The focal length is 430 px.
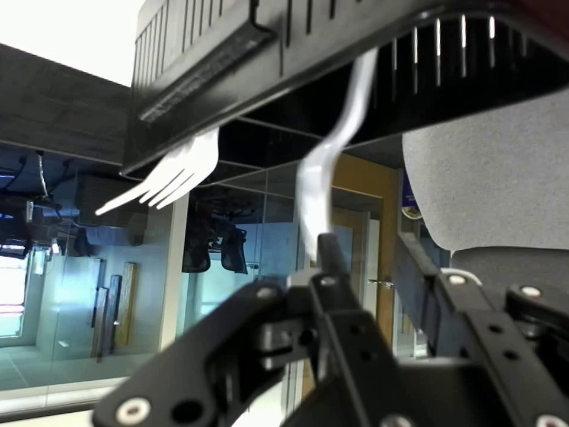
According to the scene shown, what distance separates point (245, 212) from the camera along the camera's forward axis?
18.070ft

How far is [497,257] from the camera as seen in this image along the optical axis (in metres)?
1.066

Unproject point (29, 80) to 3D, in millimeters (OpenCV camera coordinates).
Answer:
(-1306, -682, 2237)

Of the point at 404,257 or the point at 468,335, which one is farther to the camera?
the point at 404,257

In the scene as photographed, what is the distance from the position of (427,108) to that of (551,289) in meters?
0.078

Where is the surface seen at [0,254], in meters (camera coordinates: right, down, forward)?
(-2.947, 0.421, 4.524)

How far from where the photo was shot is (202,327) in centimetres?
10.6

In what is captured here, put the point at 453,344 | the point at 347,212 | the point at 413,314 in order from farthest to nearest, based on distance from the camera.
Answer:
the point at 347,212 > the point at 413,314 > the point at 453,344

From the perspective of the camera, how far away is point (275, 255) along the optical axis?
4.971 meters

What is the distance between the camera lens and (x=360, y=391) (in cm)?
7.6

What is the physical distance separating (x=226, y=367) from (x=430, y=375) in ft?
0.149

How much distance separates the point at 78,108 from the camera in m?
2.664

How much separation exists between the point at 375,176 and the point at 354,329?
4005 mm

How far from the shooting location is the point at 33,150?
3933mm

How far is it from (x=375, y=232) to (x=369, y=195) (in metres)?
0.598

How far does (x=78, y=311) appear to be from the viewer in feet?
17.353

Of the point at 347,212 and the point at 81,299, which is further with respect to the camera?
the point at 81,299

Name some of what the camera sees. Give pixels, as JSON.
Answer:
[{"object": "fork", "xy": [315, 184]}]
